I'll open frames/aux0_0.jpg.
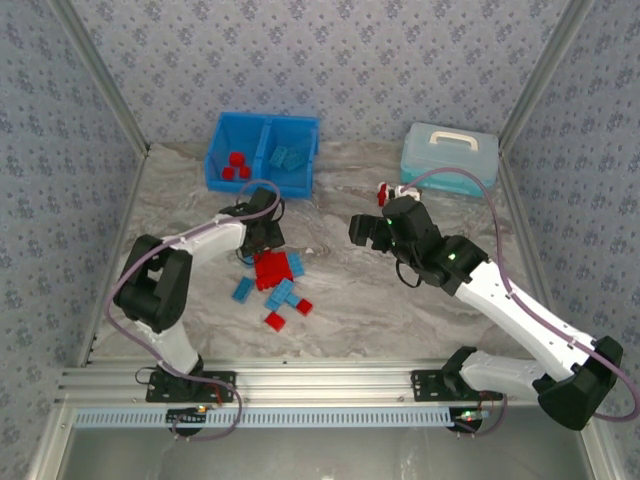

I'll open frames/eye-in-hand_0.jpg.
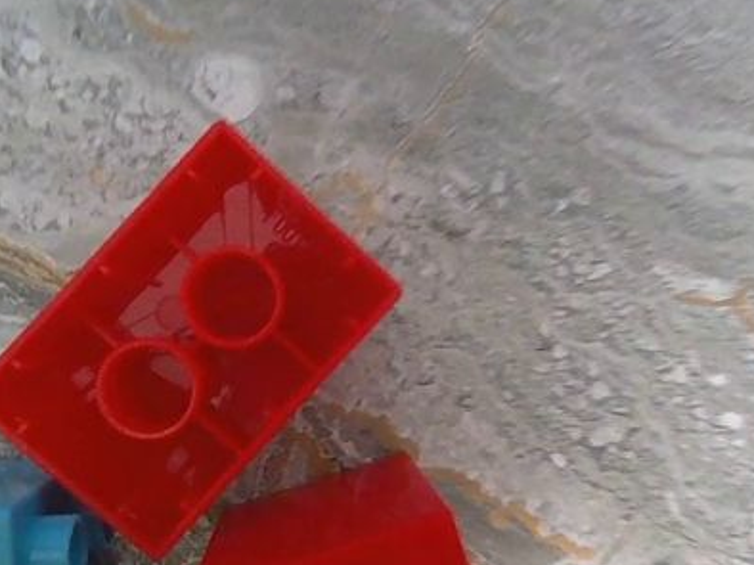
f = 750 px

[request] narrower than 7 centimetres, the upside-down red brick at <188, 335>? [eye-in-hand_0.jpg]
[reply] yes
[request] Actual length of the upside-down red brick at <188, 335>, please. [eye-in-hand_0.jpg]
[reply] I'd say 4.6 centimetres.
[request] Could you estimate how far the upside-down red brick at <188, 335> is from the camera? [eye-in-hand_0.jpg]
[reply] It's 9.4 centimetres away.
